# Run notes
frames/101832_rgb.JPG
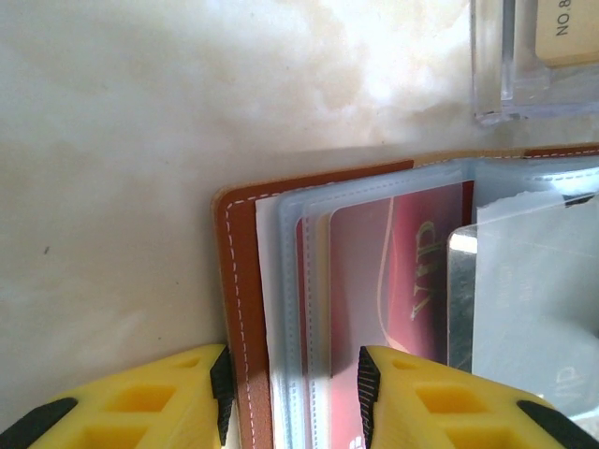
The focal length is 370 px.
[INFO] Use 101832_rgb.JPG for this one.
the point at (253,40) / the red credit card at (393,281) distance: 66 millimeters
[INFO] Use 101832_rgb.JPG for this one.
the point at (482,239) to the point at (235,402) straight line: 74 millimeters
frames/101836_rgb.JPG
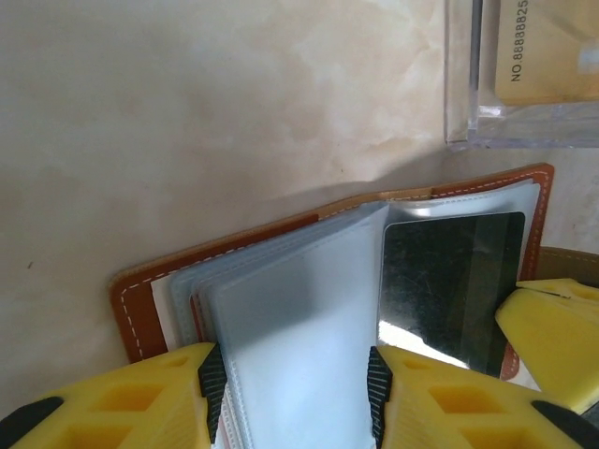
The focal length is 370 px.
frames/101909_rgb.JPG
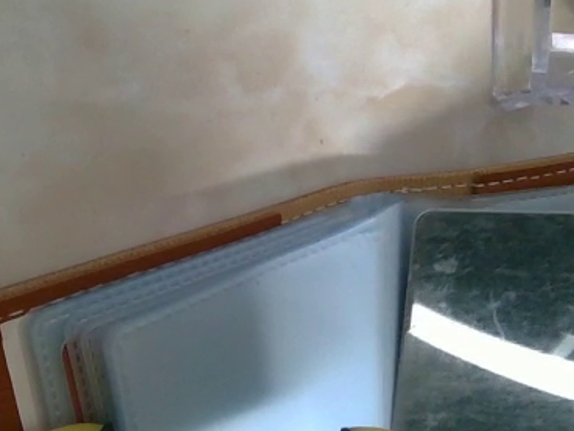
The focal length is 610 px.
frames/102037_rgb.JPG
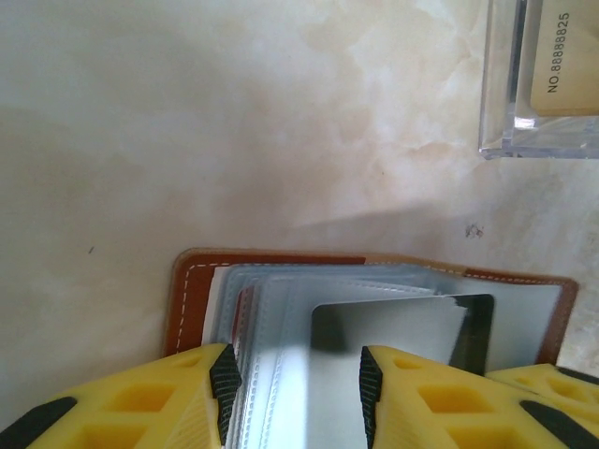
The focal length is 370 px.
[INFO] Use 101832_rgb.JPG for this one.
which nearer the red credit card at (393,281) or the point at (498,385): the point at (498,385)
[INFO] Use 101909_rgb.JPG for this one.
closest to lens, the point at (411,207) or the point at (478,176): the point at (411,207)
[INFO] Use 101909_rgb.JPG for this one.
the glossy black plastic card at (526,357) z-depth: 120 millimeters
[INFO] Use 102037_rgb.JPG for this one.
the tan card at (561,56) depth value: 117 millimeters
